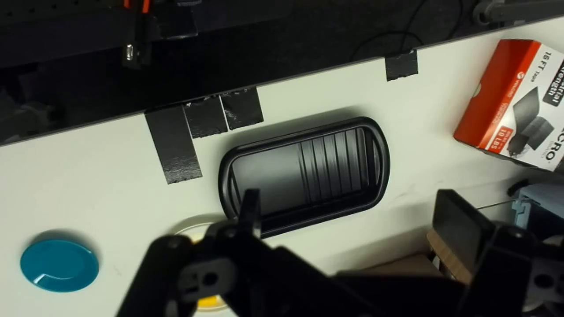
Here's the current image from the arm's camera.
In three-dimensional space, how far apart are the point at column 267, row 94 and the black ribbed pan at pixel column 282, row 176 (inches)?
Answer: Approx. 4.9in.
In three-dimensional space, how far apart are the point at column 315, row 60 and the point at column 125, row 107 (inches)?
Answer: Approx. 25.0in.
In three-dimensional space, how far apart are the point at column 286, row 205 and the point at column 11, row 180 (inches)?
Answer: Approx. 14.5in.
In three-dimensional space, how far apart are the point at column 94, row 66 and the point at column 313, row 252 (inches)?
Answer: Approx. 34.0in.
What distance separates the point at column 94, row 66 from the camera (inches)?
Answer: Approx. 38.1in.
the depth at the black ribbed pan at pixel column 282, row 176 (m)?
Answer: Approx. 0.485m.
